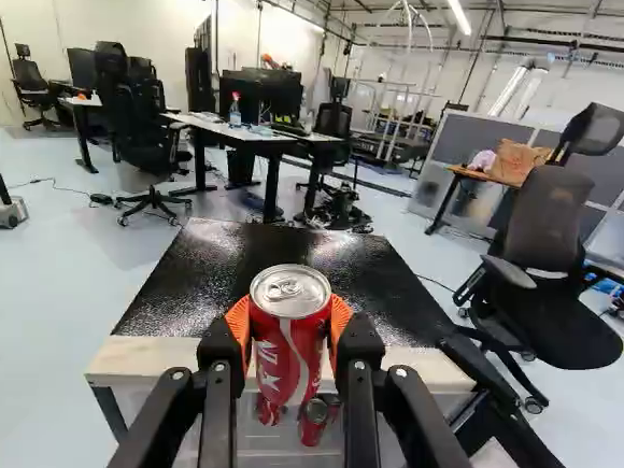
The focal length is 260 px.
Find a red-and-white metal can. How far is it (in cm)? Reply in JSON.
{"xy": [291, 294], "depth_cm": 17.7}
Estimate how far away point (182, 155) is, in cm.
205.7
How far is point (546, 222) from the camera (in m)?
1.117
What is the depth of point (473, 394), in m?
0.309
